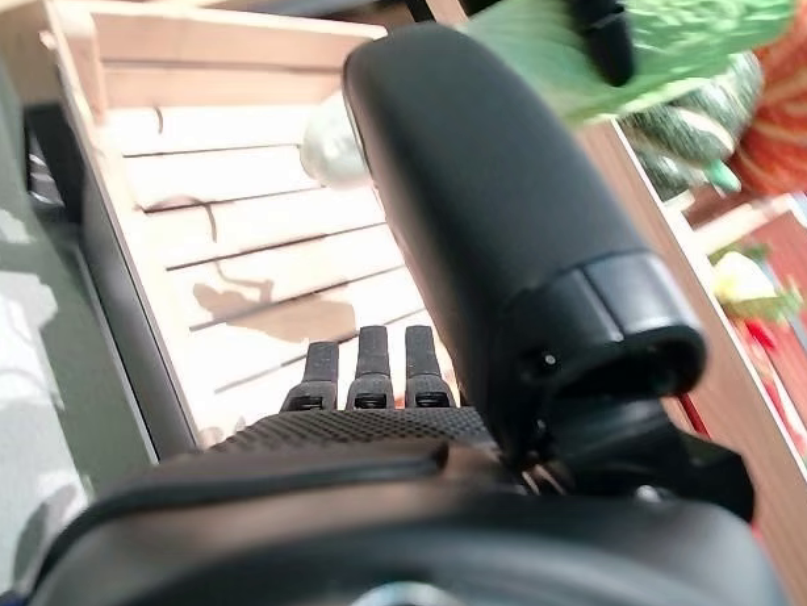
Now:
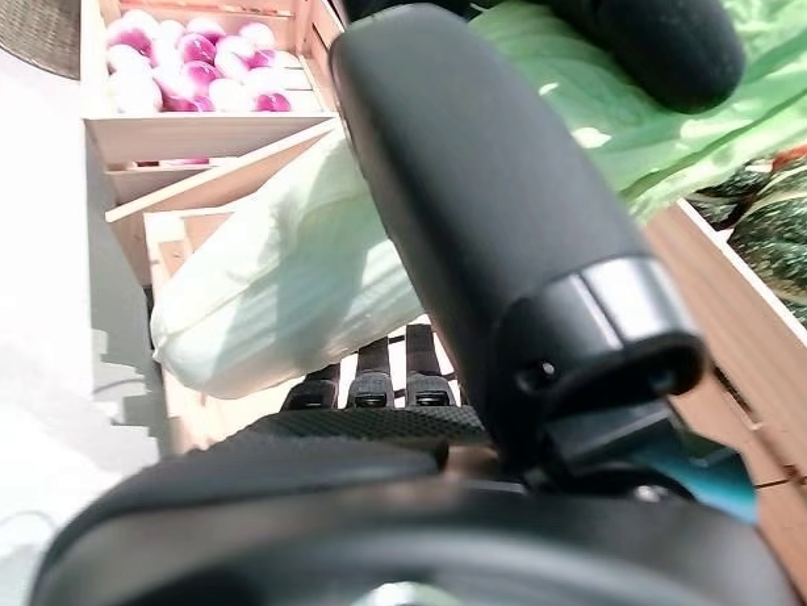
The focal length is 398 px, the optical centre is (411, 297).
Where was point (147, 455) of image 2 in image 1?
[43, 302]
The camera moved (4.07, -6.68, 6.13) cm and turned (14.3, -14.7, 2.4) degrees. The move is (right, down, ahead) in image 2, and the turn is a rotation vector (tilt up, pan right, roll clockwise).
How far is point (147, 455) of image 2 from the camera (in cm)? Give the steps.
Match in image 1: (43, 302)
Lens distortion: small
Corrected for the turn = (43, 302) rotated by (-14.3, 14.7, -2.4) degrees = (192, 406)
Parallax in y = 406 - 455 = -49 px
Pixels from centre = 406 - 297 = 109 px
Depth = (focal length × move down - pixels from centre × move ahead) / parallax = (398 × (-6.68) - 109 × 6.13) / (-49) = (-2658.64 - 668.17) / (-49) = -3326.81 / (-49) = 67.9 cm
